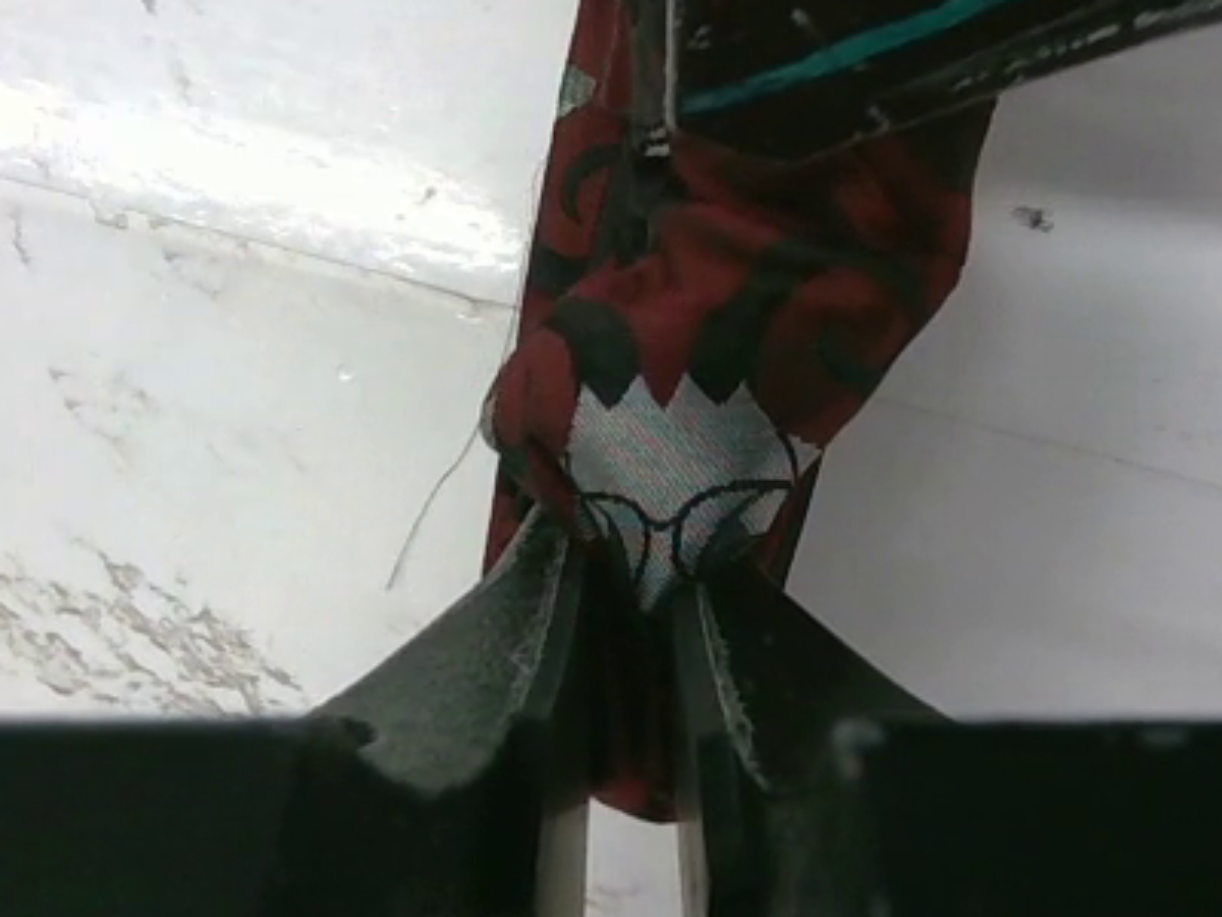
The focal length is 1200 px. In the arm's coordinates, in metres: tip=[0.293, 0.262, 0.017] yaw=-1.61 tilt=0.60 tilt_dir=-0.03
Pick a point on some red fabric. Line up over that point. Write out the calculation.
Red fabric: at (701, 270)
Spot straight below the gripper: (630, 483)
Offset right in the image ≈ 0.008 m
Offset up in the image ≈ 0.036 m
Image right, in the arm's axes = (cos(yaw), sin(yaw)) = (cos(-1.61), sin(-1.61)) = (-0.039, -0.999)
Image up, in the arm's axes = (-sin(yaw), cos(yaw)) = (0.999, -0.039)
Move = offset right × image right + offset up × image up = 0.008 × (-0.039, -0.999) + 0.036 × (0.999, -0.039) = (0.036, -0.009) m
New position = tip + move = (0.293, 0.262) + (0.036, -0.009) = (0.329, 0.253) m
Length of the move = √(0.036² + (-0.009)²) = 0.037 m
Lined up to begin with (within 0.02 m)? 0.037 ≥ 0.02, so no
